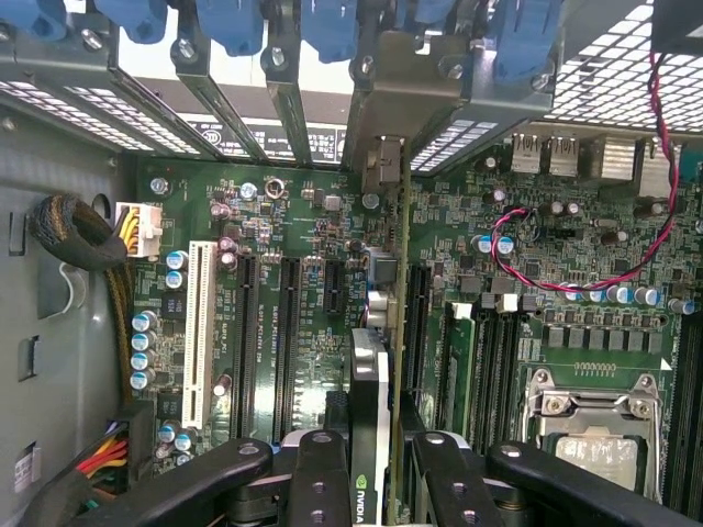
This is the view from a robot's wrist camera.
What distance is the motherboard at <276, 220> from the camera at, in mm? 209 millimeters.
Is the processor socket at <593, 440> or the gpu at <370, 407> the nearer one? Going with the gpu.
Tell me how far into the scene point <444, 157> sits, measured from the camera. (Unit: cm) It's about 17 centimeters away.
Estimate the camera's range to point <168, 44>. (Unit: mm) Around 96 millimeters.
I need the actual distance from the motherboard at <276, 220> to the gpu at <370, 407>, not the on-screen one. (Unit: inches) Straight line: 4 inches.
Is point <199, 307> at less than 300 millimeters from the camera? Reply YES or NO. YES.
